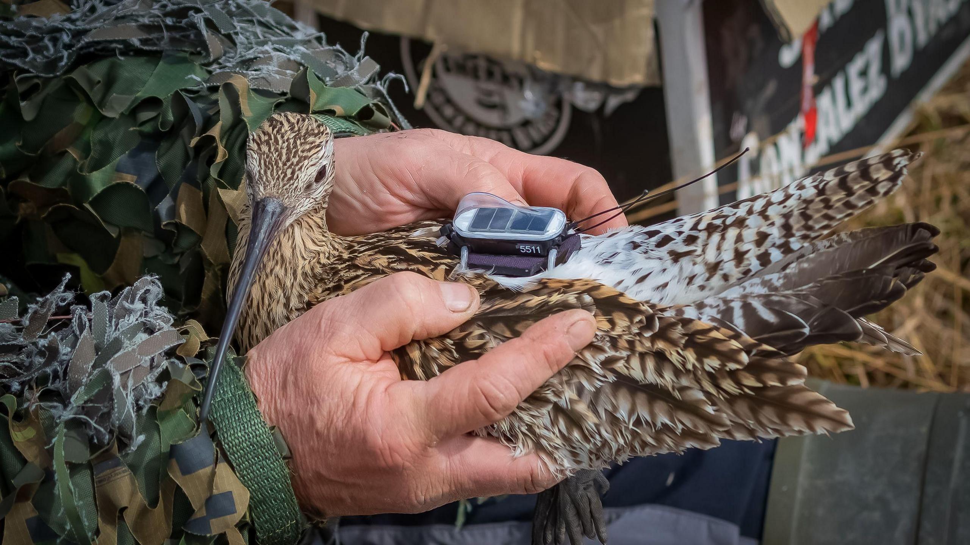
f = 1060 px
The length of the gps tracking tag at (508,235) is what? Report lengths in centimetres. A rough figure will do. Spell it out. six centimetres
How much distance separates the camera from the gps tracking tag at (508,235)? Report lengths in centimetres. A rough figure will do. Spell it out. forty-seven centimetres
